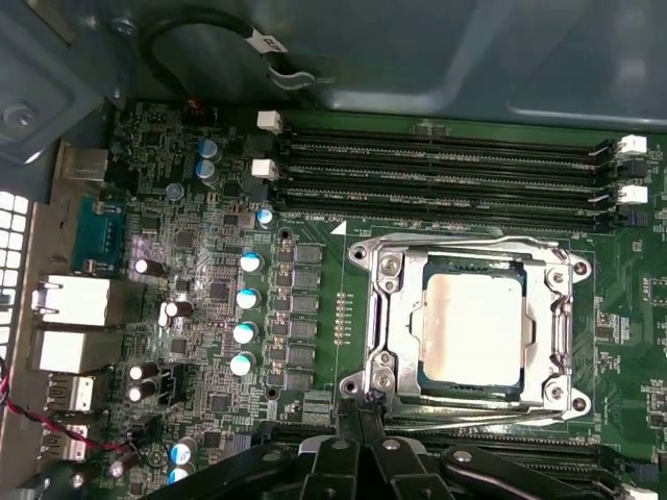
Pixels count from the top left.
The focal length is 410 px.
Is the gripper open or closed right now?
It looks closed.
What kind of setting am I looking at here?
It's the inside of a computer case, with a green circuit board mounted in it.
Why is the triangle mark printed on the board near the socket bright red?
It's white, not red.
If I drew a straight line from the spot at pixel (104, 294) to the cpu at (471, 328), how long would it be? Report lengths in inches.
5.5 inches
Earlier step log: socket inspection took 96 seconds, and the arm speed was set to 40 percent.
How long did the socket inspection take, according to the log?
96 seconds
